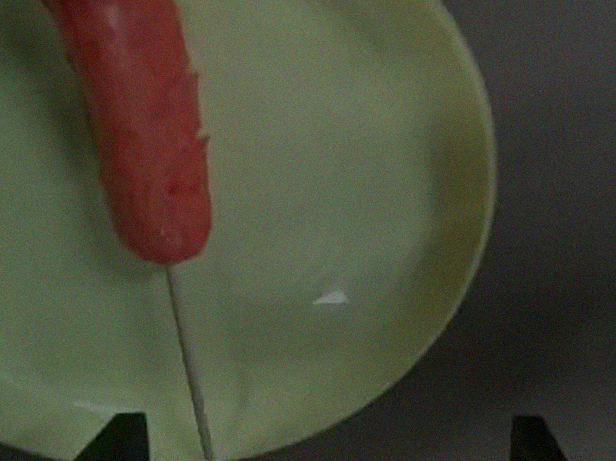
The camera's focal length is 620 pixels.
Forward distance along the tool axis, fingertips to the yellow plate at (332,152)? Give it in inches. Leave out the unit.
1.4
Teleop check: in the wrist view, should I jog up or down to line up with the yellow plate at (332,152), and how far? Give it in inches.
2.7 up
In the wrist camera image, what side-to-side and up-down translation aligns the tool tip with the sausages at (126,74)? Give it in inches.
1.8 left and 3.4 up
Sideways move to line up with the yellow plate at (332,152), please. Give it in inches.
0.1 left
